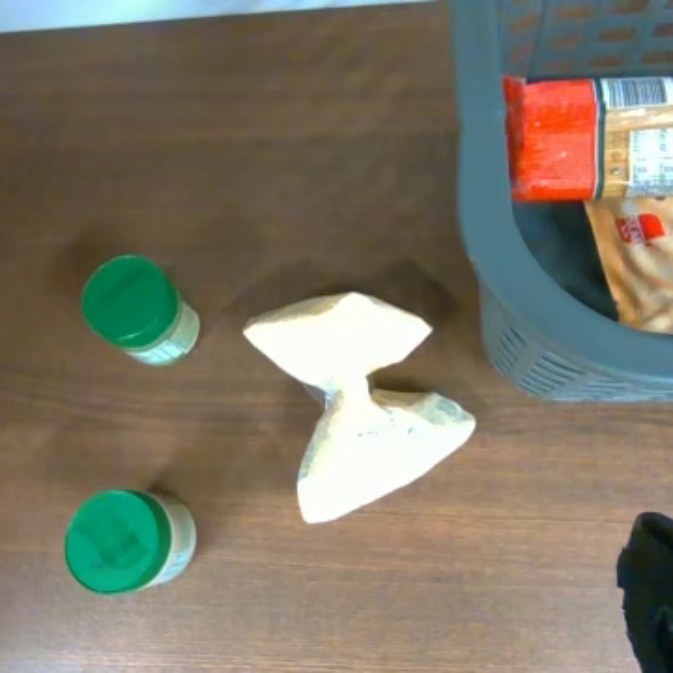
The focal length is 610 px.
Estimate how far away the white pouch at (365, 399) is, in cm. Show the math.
Physical span ≈ 14.6 cm
Opposite edges: (331, 296), (395, 489)
Apparent span = sqrt((395 - 331)^2 + (489 - 296)^2) = 203 px
Distance from the camera = focal length * physical span / apparent span = 610 * 14.6 / 203 = 43.9 cm
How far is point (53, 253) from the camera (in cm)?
56.3
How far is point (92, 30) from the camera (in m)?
0.636
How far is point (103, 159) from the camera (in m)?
0.586
